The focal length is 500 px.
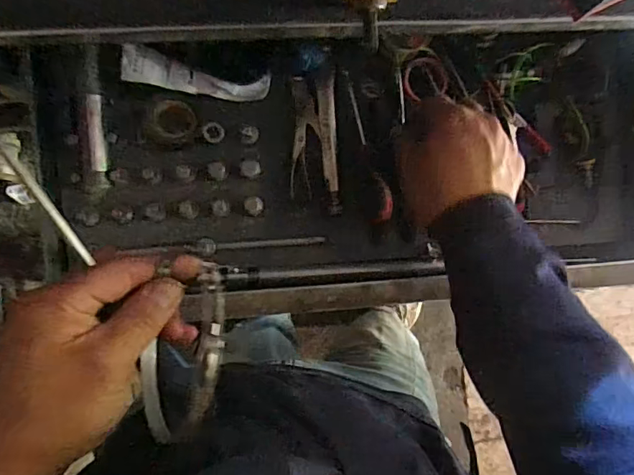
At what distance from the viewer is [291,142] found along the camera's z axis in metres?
0.491

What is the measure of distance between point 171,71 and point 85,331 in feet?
0.901

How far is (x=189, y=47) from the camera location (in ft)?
1.506

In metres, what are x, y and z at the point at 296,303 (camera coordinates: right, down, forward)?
(-0.019, 0.061, 0.466)

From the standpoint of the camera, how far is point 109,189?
1.543ft

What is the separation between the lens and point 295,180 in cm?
49.4

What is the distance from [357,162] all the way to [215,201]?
143mm

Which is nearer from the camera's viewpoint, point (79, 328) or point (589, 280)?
point (79, 328)

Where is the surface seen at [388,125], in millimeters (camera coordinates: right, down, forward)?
(70, -110, 491)

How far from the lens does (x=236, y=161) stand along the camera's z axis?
47.5cm

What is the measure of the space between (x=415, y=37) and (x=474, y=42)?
0.058m

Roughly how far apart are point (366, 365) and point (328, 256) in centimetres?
21.3

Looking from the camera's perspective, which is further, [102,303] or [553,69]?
[553,69]

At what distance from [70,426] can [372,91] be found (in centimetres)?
37.1

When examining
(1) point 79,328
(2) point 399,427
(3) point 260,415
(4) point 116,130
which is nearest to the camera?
(1) point 79,328

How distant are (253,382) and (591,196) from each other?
40.0 centimetres

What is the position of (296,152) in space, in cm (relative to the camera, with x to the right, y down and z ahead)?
(-2.0, -8.3, 49.3)

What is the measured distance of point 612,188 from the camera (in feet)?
1.662

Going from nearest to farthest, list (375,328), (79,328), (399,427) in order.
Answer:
(79,328)
(399,427)
(375,328)

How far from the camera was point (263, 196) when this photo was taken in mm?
486

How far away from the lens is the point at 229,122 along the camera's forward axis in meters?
0.473

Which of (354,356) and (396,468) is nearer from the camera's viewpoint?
(396,468)

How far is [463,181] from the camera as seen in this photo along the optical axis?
0.362m
